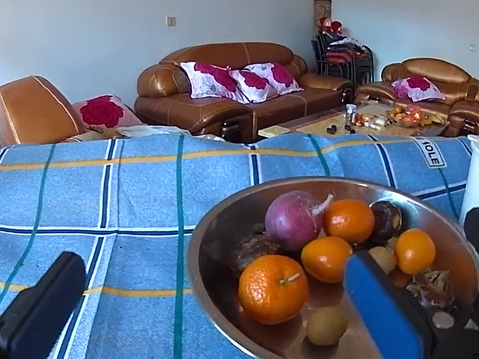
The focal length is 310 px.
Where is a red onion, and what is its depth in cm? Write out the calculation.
Position in the image: (293, 220)
Opposite edges: (268, 206), (319, 232)
Size in pixels = √((319 − 268)² + (232 − 206)²) = 57 px
Physical size ≈ 4.7 cm
Depth = focal length × physical size ÷ size in pixels = 310 × 4.7 ÷ 57 = 25.6 cm
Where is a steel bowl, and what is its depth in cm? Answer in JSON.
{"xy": [443, 225], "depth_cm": 22.3}
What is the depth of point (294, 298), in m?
0.177
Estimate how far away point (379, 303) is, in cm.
7.8
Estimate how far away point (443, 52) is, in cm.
291.0
